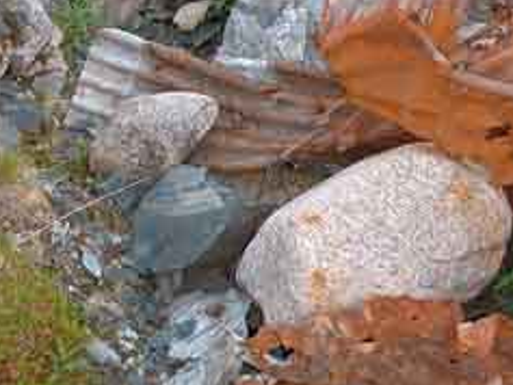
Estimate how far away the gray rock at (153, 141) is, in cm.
489.5
